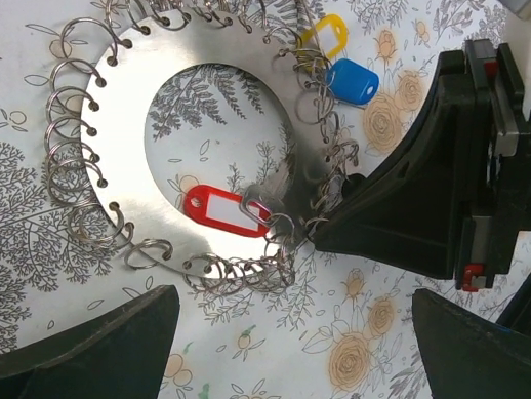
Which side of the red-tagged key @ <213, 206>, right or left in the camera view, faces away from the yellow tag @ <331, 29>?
Left.
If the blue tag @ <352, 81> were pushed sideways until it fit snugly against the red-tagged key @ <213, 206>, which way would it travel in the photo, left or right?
Left.
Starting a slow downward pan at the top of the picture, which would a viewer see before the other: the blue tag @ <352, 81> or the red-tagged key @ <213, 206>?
The blue tag.
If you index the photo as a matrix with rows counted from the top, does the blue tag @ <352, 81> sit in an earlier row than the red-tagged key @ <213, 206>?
Yes.
